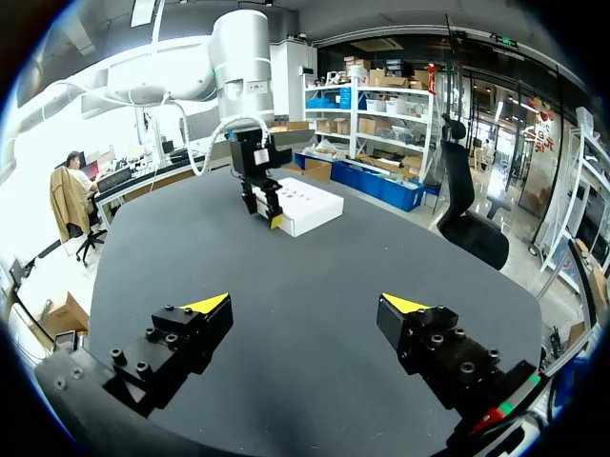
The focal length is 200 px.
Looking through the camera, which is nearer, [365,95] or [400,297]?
[400,297]

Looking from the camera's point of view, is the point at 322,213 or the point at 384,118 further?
the point at 384,118

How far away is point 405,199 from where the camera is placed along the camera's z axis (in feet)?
6.62

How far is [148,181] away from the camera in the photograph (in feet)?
3.48

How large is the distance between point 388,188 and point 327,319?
221.2 centimetres

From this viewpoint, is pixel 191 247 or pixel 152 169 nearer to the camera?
pixel 191 247

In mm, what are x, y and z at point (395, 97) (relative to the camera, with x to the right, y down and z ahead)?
(1280, -1925, 2271)

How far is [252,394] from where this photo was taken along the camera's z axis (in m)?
0.14

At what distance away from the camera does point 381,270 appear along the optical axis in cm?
29.8

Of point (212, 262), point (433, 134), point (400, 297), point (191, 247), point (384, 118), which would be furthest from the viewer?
point (384, 118)

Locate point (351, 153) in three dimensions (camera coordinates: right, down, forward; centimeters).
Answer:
(66.2, -114.4, 285.1)

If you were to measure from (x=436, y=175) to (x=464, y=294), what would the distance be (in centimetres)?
240.6

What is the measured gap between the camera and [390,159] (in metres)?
2.67

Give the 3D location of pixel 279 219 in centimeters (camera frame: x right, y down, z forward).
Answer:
(-5.5, -1.9, 39.1)

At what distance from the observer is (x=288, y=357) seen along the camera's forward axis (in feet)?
0.61

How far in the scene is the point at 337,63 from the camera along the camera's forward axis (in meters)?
2.78

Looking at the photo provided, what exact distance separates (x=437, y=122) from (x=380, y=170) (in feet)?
3.39

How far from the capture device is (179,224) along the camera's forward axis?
0.42 m

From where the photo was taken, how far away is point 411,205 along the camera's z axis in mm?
2047

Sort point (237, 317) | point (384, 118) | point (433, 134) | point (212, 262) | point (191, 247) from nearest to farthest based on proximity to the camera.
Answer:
point (237, 317) → point (212, 262) → point (191, 247) → point (433, 134) → point (384, 118)

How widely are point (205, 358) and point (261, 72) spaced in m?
0.36

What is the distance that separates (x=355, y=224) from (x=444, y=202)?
2218mm

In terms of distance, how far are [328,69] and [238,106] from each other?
4034mm
